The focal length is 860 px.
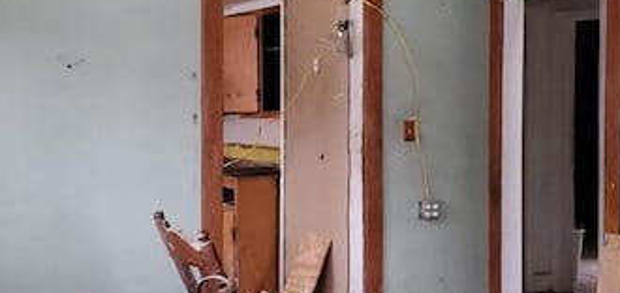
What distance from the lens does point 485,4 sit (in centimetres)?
466

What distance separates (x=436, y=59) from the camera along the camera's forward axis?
15.0ft

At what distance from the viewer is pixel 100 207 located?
3891 millimetres

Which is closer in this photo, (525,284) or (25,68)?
(25,68)

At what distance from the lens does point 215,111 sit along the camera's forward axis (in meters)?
4.07

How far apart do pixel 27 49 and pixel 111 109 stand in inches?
17.2

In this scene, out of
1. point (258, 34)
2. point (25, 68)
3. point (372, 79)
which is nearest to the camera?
point (25, 68)

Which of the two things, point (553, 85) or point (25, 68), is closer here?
point (25, 68)

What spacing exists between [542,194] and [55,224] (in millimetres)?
3831

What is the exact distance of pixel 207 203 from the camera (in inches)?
161

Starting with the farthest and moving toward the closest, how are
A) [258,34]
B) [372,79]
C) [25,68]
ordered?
[258,34]
[372,79]
[25,68]

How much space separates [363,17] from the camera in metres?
4.45

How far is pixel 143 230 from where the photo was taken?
3.98 m

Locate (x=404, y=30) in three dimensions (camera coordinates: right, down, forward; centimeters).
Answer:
(50, -61, 451)

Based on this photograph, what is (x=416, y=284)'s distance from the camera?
4.61 meters

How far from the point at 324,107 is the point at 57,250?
1768mm

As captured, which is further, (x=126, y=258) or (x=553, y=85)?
(x=553, y=85)

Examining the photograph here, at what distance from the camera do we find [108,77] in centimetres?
387

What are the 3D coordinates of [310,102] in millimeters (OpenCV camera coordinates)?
(8, -260, 5077)

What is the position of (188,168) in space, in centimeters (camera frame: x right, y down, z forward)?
(-56, 10, 406)

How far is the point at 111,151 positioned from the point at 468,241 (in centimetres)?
199

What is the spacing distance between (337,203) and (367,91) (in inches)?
29.1

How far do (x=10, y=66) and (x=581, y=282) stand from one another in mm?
4698
